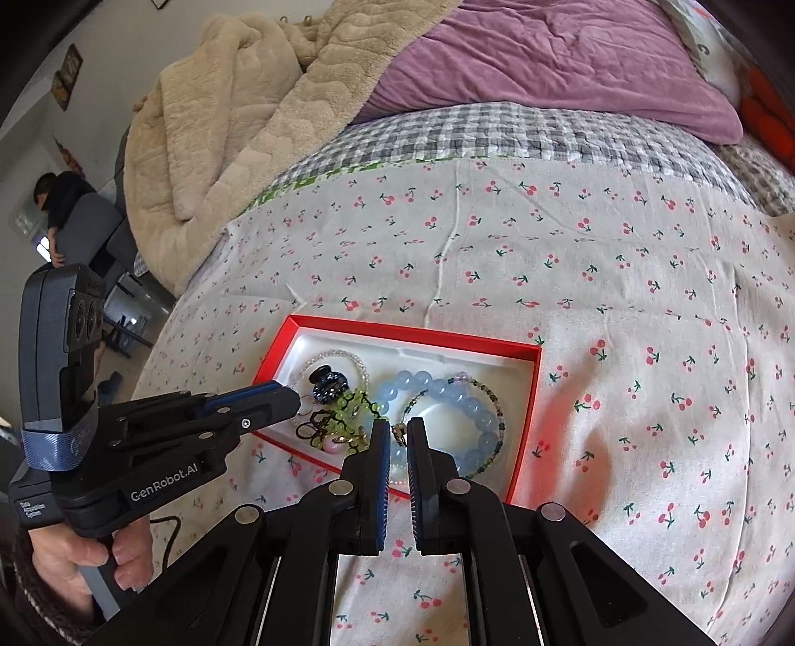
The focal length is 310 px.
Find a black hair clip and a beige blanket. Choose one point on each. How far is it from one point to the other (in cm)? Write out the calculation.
Black hair clip: at (326, 385), depth ≈ 18.8 cm
Beige blanket: at (239, 124), depth ≈ 50.9 cm
Offset in the image plane ≈ 65.1 cm
Depth offset = 50.9 − 18.8 = 32.1 cm
Total distance = √(offset in the image plane² + depth offset²) = √(65.1² + 32.1²) = 72.6 cm
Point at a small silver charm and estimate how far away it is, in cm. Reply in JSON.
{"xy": [398, 436], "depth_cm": 17.0}
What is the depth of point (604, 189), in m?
0.223
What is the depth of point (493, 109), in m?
0.334
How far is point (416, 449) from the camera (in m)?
0.095
